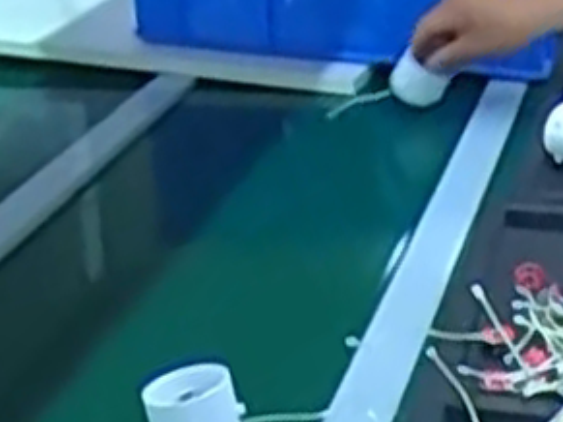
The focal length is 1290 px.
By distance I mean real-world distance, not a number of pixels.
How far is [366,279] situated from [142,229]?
0.756 feet

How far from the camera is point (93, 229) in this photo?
49.48 inches

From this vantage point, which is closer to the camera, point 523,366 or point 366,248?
point 523,366

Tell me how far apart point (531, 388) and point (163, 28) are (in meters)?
0.824

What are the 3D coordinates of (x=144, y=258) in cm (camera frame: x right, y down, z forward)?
(-14.4, 4.9, 139.5)

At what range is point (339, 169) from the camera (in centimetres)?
122.8

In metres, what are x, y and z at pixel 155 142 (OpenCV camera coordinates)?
(-0.121, -0.067, 1.275)

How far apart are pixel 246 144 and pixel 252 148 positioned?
0.039ft

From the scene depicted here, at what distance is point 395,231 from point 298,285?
0.118m

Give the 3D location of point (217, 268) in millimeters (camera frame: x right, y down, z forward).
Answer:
(-57, 51, 1184)

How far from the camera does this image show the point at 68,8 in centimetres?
158.9

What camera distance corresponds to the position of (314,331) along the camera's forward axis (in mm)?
1290

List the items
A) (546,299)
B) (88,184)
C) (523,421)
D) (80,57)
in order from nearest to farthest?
(523,421)
(546,299)
(88,184)
(80,57)

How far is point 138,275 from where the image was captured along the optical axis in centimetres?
143.7

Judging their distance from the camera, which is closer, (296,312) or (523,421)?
(523,421)

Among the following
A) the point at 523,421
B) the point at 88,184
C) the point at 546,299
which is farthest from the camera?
the point at 88,184

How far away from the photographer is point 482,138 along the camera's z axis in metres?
1.204

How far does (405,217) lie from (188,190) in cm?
22.1

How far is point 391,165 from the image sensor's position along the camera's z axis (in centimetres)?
126.7

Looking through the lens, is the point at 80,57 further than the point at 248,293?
Yes

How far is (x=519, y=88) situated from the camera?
128.4cm

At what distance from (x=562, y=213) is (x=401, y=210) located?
1.109ft

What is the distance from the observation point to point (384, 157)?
1.258 meters
